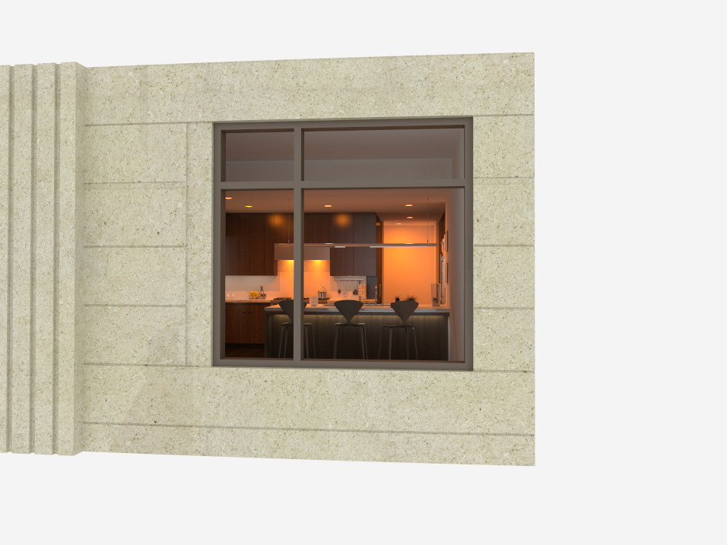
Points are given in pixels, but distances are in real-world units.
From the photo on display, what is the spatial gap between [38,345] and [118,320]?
733 millimetres

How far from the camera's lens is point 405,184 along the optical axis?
19.4 ft

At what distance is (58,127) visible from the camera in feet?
19.9

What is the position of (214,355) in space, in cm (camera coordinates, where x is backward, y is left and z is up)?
(-608, 134, -75)

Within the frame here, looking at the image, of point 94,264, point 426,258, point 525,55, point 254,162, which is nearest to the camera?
point 525,55

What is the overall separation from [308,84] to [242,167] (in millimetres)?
3729

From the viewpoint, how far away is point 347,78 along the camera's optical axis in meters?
5.88

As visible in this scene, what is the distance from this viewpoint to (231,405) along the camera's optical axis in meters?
5.98

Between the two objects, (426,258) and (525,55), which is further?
(426,258)

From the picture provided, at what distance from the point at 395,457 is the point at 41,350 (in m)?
3.30

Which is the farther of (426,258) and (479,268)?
(426,258)

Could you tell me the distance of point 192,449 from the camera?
237 inches

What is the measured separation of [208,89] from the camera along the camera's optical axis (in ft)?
19.7

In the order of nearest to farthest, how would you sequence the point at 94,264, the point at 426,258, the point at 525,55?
the point at 525,55 < the point at 94,264 < the point at 426,258

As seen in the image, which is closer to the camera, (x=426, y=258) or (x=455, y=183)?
(x=455, y=183)

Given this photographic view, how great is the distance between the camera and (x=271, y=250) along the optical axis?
13.0 metres

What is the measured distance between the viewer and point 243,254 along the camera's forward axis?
1301 centimetres

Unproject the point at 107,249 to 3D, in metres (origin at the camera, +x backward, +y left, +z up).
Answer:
(-6.12, 2.33, 0.21)

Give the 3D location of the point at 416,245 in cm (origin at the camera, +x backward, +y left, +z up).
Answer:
(-1033, -81, 42)

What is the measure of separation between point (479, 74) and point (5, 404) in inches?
202

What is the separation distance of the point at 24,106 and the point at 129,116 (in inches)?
37.3

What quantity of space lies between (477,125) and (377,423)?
2.70m

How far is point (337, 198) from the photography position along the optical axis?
34.2ft
